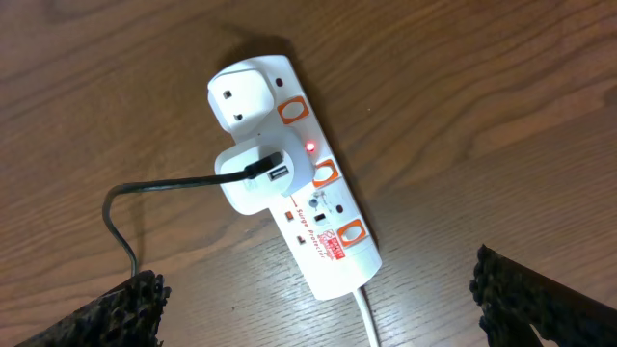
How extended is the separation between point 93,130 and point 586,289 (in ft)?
1.52

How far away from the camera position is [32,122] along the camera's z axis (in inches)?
11.65

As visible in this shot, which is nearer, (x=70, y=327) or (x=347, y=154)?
(x=70, y=327)

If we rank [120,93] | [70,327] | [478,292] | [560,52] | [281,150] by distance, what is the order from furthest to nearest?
[120,93] → [560,52] → [281,150] → [478,292] → [70,327]

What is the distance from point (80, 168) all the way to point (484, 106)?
1.206 ft

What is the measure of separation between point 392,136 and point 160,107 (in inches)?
8.09

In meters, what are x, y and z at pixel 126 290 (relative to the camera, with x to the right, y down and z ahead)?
(-0.046, 0.031, 0.080)

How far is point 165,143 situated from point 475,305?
0.897 feet

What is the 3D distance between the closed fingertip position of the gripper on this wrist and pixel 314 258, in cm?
17.2

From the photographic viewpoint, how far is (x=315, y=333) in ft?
1.00

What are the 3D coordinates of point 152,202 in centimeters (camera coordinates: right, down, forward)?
(-14.6, 2.9, 29.8)

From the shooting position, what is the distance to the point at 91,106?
0.29 m

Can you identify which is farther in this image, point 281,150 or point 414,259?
point 414,259

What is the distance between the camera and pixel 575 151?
24.8 cm

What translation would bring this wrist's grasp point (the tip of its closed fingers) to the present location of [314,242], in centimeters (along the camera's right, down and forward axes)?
(0.8, 2.3, 16.4)

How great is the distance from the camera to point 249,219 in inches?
11.43

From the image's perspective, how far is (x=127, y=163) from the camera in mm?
293

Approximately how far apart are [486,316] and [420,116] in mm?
200

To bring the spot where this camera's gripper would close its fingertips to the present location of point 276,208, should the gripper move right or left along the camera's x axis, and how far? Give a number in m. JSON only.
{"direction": "left", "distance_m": 0.024}

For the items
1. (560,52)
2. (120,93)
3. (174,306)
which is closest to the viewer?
(560,52)

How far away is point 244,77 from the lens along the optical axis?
0.773ft

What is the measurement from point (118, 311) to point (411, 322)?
282mm

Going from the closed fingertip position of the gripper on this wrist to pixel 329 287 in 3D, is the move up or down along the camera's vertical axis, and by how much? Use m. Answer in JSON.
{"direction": "down", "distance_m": 0.064}

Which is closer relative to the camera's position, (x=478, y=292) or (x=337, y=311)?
(x=478, y=292)

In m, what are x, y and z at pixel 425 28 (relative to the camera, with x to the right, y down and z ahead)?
(0.094, -0.112, 0.243)

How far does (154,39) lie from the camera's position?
0.27m

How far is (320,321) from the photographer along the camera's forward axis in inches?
11.91
